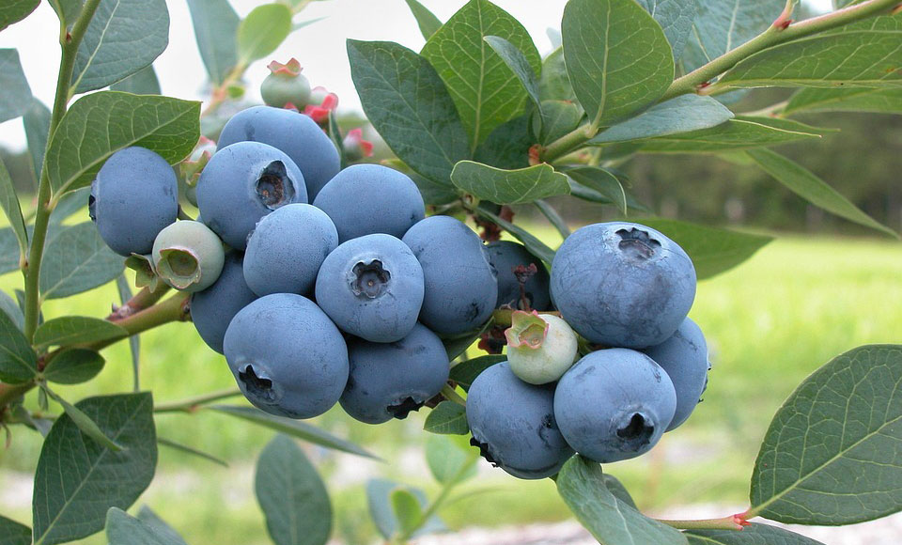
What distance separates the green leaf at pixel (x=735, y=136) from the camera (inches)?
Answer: 6.8
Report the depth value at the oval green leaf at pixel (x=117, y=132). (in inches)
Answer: 6.6
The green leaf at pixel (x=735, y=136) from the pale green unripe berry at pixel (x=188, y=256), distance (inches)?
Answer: 3.2
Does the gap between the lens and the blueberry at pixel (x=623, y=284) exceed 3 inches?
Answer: Yep
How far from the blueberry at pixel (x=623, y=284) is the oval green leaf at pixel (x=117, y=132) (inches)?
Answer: 2.9
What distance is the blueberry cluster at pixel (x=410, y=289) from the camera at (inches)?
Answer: 6.1
